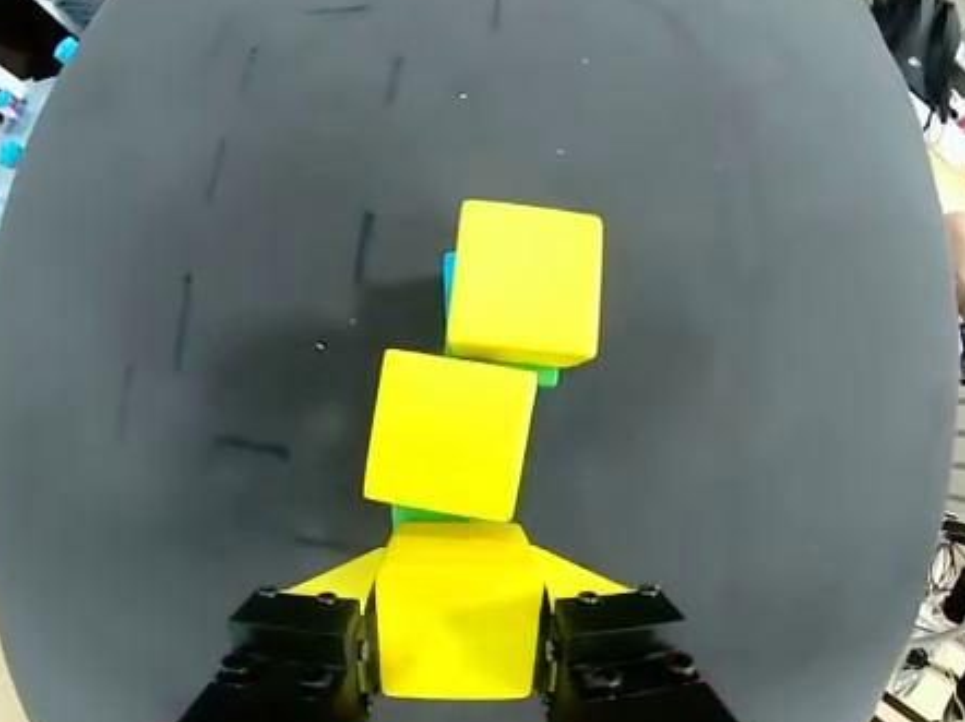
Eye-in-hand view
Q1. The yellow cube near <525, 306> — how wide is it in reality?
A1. 2.9 cm

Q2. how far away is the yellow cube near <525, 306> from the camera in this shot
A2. 8.9 cm

